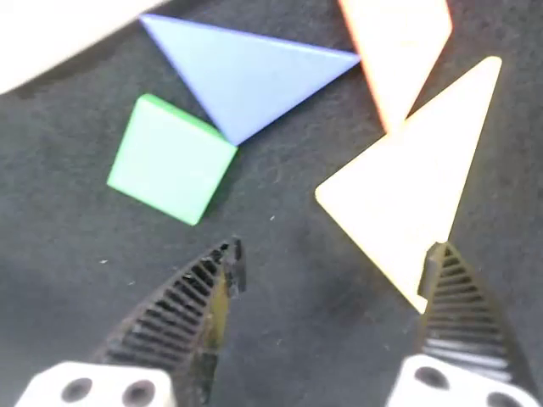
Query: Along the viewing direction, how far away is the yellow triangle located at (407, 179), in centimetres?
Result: Approximately 14.6 cm
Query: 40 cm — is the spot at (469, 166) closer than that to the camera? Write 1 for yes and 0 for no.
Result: 1
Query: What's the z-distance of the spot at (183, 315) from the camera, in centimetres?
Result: Approximately 9.3 cm
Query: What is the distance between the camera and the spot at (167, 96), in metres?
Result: Approximately 0.134 m
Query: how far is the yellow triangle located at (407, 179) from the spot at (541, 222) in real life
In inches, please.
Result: Approximately 2.5 in
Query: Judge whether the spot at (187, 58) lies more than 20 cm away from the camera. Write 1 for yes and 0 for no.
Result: 0
